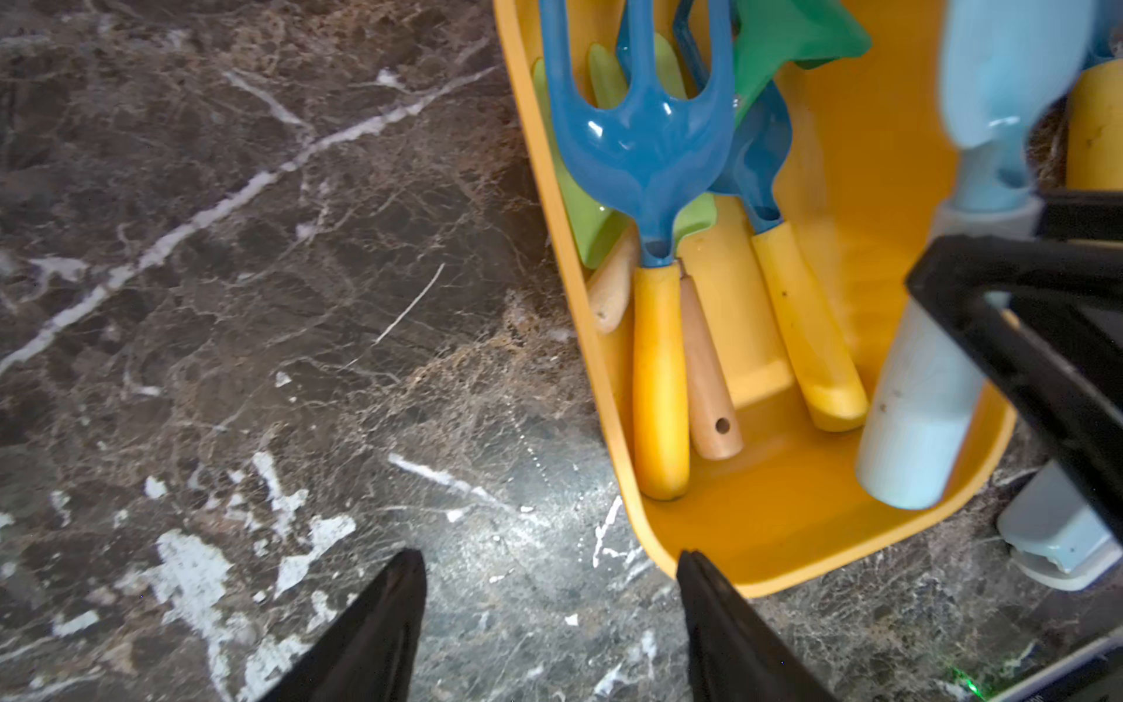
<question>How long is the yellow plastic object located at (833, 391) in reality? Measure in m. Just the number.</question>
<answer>0.095</answer>
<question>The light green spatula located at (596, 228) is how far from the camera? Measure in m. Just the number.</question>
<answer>0.171</answer>
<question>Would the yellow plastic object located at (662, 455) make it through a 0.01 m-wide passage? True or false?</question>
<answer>false</answer>
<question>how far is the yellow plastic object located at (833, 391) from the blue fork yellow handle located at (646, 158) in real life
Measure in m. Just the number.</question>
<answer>0.133</answer>
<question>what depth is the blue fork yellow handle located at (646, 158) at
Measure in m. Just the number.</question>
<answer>0.137</answer>
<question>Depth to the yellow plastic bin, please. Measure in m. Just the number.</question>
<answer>0.177</answer>
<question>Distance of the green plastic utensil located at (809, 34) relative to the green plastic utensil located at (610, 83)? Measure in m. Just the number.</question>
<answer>0.073</answer>
